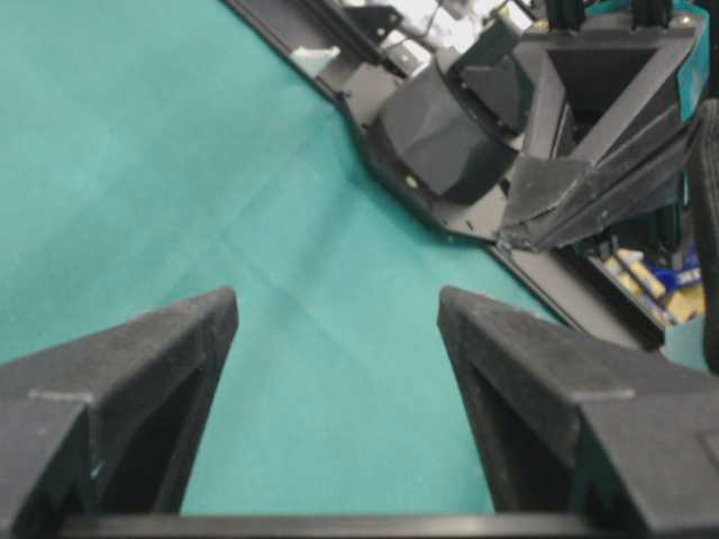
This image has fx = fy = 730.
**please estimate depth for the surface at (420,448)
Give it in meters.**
0.466 meters

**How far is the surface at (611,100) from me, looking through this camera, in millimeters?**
250 millimeters

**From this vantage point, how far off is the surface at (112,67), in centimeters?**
47.3 centimeters

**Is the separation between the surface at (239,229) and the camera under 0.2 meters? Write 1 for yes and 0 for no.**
0

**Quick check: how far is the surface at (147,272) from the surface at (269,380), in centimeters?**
8.9 centimeters

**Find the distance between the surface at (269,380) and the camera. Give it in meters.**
0.407 meters

